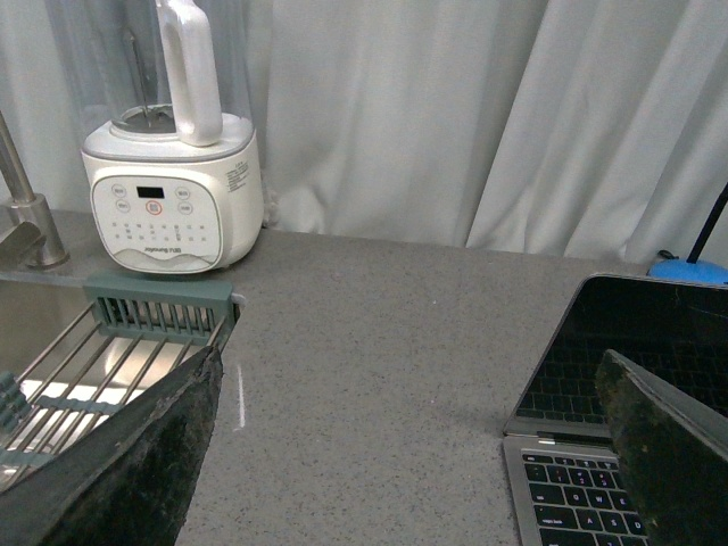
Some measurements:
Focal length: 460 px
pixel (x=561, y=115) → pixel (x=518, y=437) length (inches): 17.4
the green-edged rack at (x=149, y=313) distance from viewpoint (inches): 23.7
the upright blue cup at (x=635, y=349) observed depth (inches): not found
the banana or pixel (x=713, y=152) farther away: can't see any banana
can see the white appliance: yes
